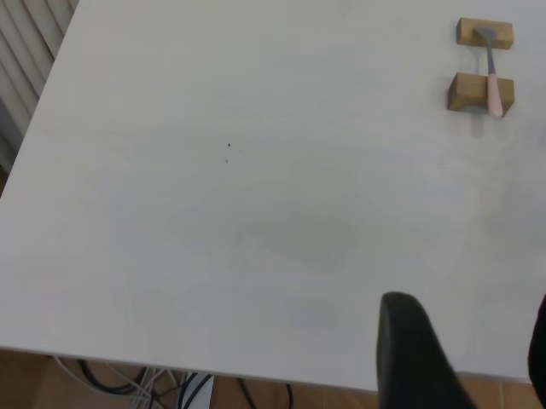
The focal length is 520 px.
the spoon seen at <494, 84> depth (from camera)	55.5 cm
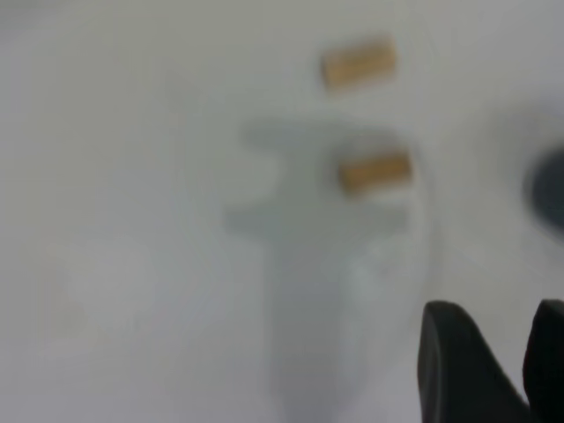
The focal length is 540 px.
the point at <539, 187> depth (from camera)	48.9 cm
